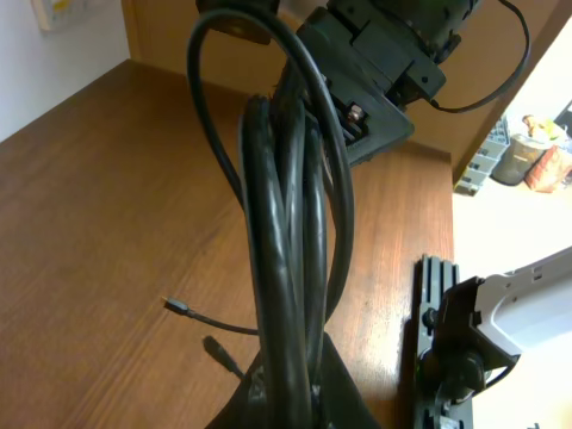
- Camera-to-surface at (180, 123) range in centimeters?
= 80.3
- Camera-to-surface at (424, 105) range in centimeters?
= 80.7
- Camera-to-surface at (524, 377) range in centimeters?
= 141.3
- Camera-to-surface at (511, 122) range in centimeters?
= 211.4
